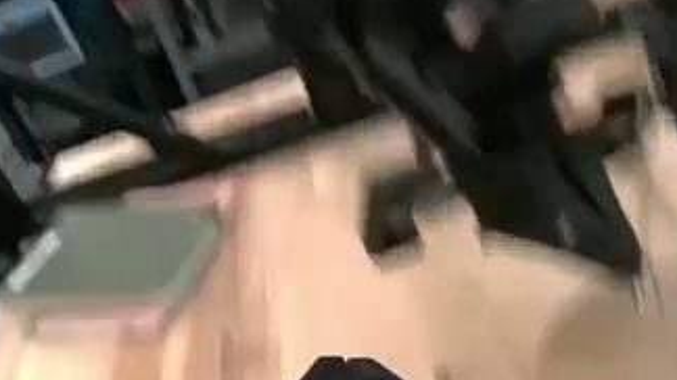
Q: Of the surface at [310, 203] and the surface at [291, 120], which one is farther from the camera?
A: Farther: the surface at [291, 120]
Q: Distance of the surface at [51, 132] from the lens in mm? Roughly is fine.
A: It's 2475 millimetres away.
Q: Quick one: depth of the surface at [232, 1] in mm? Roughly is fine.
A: Looks like 2885 millimetres.
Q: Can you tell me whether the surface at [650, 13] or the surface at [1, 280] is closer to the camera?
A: The surface at [650, 13] is closest.
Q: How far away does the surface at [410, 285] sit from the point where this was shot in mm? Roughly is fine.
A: I'd say 459 millimetres.
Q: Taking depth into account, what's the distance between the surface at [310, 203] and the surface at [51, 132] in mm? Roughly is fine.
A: Roughly 2178 millimetres in a straight line.
